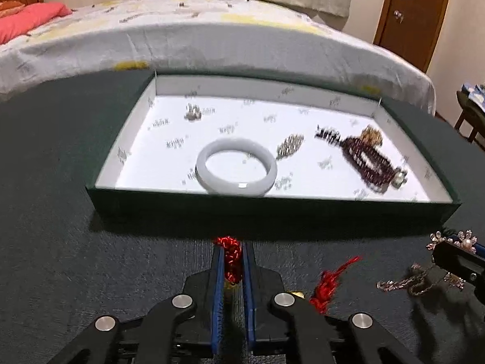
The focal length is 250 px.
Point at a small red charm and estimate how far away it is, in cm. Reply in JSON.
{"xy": [231, 247], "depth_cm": 12.1}
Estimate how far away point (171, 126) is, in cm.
25.3
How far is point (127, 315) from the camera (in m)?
0.122
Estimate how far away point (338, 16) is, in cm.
152.7
